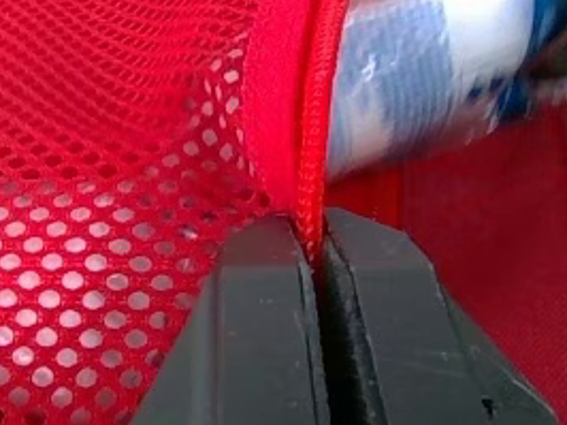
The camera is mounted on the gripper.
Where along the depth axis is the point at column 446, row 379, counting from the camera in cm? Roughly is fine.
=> About 6 centimeters
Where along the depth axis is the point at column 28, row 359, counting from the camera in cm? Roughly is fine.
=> About 11 centimeters
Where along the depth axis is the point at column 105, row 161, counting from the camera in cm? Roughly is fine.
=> About 13 centimeters
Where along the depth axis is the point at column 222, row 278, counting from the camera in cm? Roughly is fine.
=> About 8 centimeters
